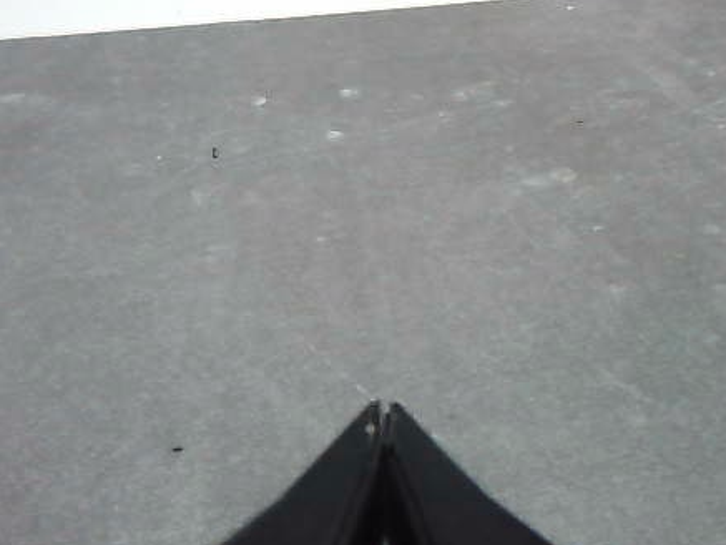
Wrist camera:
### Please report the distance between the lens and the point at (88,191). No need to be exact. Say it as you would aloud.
four hundred forty-two millimetres

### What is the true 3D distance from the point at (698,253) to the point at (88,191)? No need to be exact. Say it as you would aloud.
three hundred thirty-one millimetres

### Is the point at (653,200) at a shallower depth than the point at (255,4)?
yes

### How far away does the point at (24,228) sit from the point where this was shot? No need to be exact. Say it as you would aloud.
four hundred ten millimetres

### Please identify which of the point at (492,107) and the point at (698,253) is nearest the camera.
the point at (698,253)

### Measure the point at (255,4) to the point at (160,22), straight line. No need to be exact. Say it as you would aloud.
eighty-seven millimetres

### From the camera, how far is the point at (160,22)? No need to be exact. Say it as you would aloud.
six hundred ninety-two millimetres

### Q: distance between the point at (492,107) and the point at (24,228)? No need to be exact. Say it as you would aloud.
three hundred one millimetres

